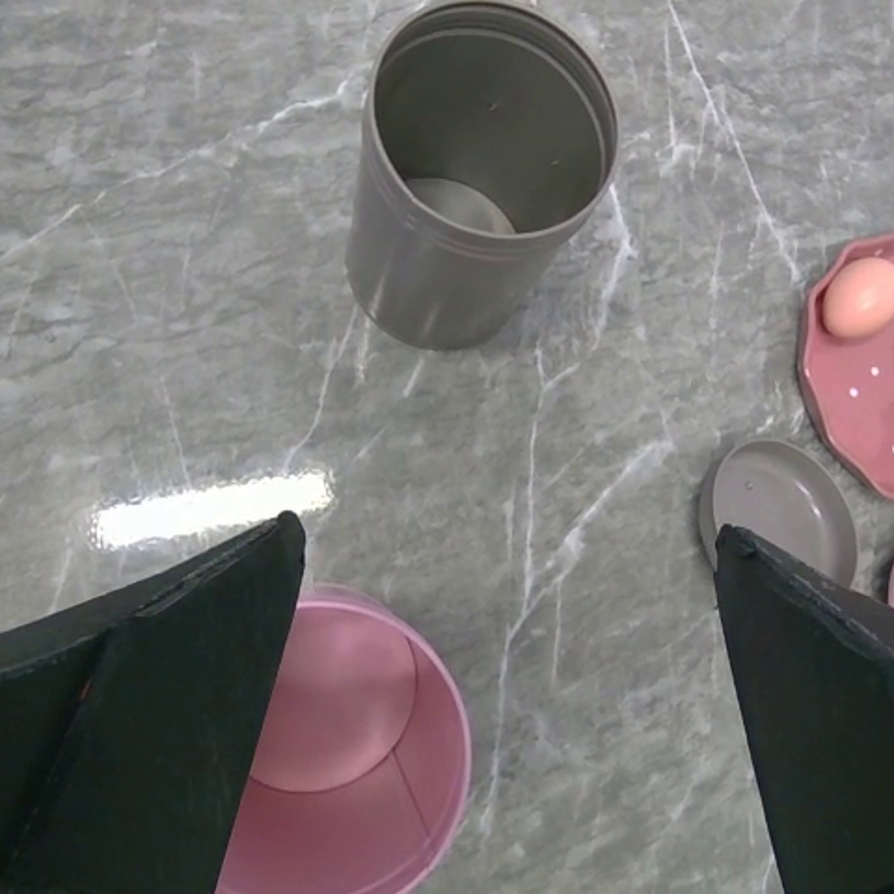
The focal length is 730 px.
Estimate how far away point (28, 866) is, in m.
0.074
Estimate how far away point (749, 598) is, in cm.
12.5
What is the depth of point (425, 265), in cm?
31.6
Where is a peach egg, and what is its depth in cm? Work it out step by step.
Location: (866, 293)
Edge pixels: (837, 274), (886, 322)
Apparent size = sqrt((886 - 837)^2 + (322 - 274)^2) = 69 px
Actual size ≈ 4.5 cm
Depth = focal length * actual size / apparent size = 730 * 4.5 / 69 = 47.6 cm
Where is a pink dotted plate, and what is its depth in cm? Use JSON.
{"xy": [850, 380], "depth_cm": 49.9}
